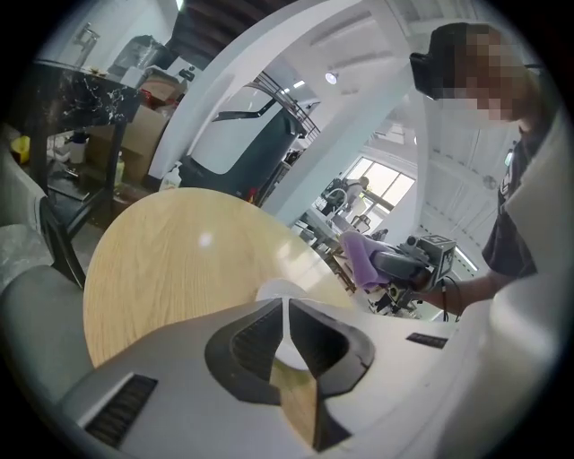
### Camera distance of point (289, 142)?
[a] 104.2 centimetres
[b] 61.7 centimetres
a

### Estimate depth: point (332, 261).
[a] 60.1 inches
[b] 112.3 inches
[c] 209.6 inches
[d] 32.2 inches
d

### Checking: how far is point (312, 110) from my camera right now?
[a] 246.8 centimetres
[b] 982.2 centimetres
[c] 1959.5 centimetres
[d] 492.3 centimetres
d

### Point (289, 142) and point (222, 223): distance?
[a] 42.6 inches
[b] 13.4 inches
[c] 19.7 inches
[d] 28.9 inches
a

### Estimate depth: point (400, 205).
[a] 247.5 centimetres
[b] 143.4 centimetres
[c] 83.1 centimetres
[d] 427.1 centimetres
d

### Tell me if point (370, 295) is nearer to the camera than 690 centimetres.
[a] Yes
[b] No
a

